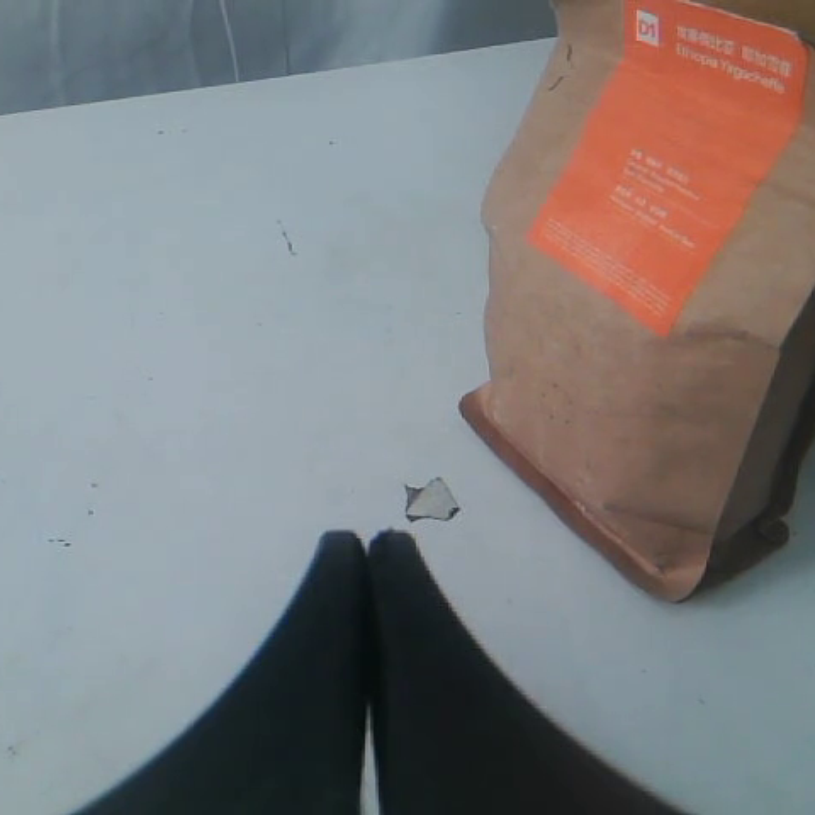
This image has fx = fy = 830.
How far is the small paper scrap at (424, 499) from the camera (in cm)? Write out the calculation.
Actual size ≈ 1.8 cm
Edge pixels: (405, 500), (453, 498)
Size in the image = √((453 - 405)² + (500 - 498)²) = 48 px
Depth = focal length × actual size / size in the image = 830 × 1.8 / 48 = 31.1 cm
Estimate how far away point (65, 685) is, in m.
0.268
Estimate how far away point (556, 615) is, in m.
0.278
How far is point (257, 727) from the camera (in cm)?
7.1
